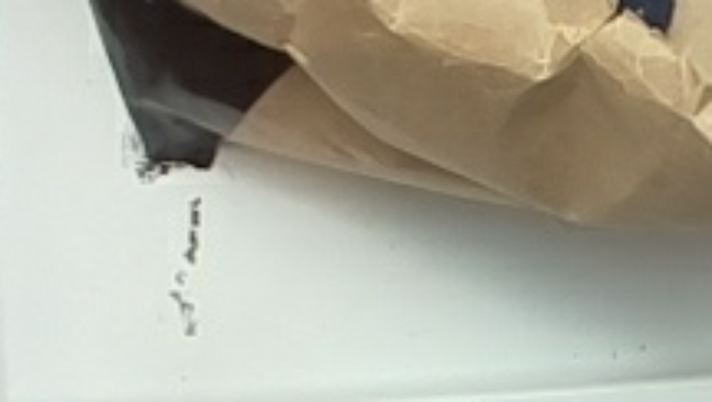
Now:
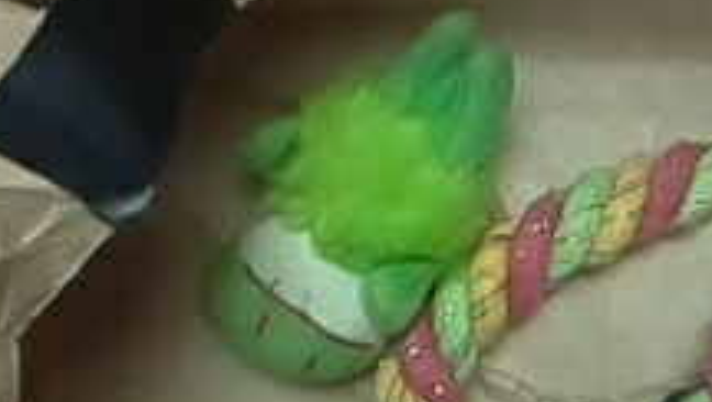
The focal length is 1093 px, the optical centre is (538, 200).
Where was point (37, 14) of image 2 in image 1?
out of view
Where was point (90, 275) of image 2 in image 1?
out of view
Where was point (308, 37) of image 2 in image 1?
out of view
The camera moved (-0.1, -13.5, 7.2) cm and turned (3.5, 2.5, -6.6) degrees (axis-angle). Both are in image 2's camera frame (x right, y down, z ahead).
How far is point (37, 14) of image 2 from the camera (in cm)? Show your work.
Match in image 1: out of view, so can't triangulate
Depth by eye: about 13.2 cm
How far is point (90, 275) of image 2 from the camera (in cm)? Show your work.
Match in image 1: out of view, so can't triangulate
Depth by eye: about 22.4 cm
